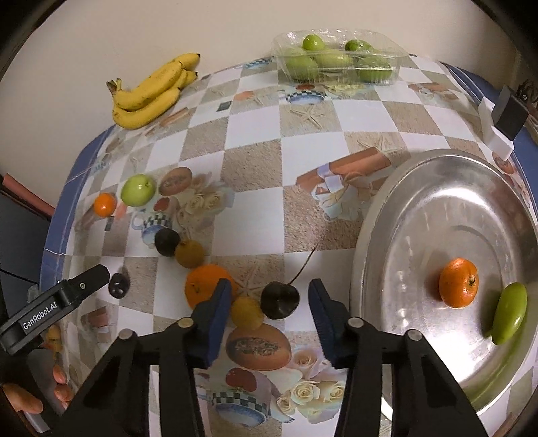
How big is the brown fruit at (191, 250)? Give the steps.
True size ≈ 2.5 cm
Edge pixels: (186, 268), (195, 240)
Size in the image = √((195 - 186)² + (268 - 240)²) = 29 px
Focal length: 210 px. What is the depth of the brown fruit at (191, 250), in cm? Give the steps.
Distance from the camera = focal length · true size / size in the image = 210 · 2.5 / 29 = 18.1 cm
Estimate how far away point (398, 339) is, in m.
0.065
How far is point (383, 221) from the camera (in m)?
0.128
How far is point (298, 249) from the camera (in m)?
0.164
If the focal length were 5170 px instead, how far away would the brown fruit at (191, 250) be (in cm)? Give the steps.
Distance from the camera = focal length · true size / size in the image = 5170 · 2.5 / 29 = 445.7 cm
